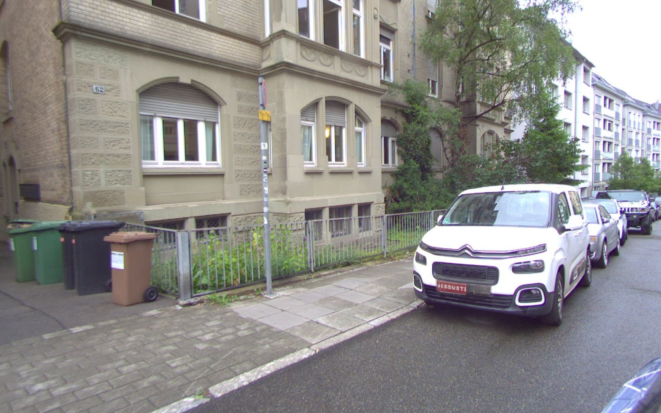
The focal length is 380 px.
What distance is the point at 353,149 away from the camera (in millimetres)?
11614

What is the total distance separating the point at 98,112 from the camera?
725cm

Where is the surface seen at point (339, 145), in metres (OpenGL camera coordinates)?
(0.31, 2.07, -13.22)

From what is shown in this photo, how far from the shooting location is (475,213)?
6.82m

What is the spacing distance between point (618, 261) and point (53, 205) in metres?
13.1

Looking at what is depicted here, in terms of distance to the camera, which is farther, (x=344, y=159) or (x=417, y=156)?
(x=417, y=156)

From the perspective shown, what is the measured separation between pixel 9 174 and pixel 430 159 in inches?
621

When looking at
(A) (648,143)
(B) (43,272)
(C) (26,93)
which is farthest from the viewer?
(A) (648,143)

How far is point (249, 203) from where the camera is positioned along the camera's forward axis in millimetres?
9938

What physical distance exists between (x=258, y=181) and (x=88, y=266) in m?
5.08

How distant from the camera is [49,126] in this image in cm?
841

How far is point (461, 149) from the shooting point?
15860mm

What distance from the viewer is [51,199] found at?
28.6 feet

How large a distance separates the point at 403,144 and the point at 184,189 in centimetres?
973

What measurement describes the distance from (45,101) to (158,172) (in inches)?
123

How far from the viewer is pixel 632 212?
1615cm

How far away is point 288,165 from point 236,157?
1341mm

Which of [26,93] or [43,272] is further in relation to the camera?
[26,93]

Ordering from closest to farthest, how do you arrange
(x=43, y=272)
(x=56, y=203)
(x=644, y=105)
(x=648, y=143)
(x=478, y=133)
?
(x=43, y=272) → (x=56, y=203) → (x=478, y=133) → (x=644, y=105) → (x=648, y=143)

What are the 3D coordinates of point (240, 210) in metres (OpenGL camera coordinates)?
(-2.30, -0.10, -9.70)

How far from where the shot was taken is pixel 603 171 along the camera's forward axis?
4910 cm

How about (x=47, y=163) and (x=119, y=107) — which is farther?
(x=47, y=163)

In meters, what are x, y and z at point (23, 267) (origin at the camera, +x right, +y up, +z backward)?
(-5.49, -1.05, -6.83)
